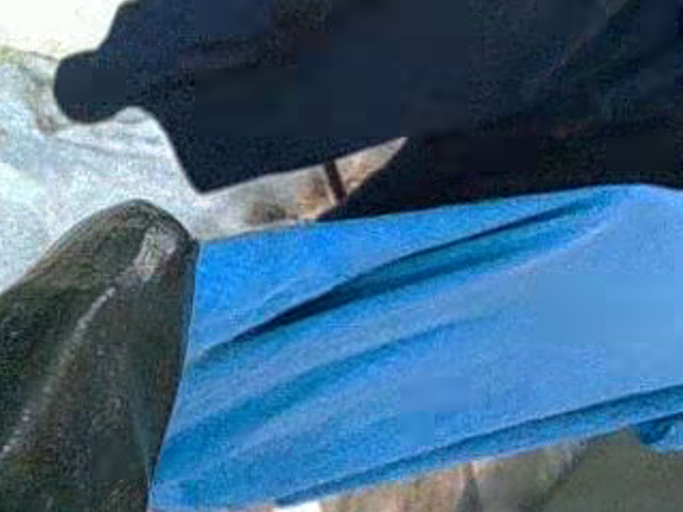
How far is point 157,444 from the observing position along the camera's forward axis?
0.293ft

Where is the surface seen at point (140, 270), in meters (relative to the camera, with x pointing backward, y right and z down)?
(-0.083, -0.019, 0.001)

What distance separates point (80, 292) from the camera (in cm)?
7.5

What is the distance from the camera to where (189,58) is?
18.45 inches

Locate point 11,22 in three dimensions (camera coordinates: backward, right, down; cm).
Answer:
(-92.7, -34.6, -24.7)

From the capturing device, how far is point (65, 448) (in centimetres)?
6.7

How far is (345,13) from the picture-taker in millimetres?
435

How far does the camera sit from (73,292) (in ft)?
0.245

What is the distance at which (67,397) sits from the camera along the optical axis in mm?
68

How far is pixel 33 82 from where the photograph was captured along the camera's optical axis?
3.058 ft

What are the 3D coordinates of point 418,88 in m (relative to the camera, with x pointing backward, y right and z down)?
(-0.457, 0.042, -0.089)

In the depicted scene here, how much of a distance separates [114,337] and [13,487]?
18 millimetres

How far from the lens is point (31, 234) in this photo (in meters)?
0.904
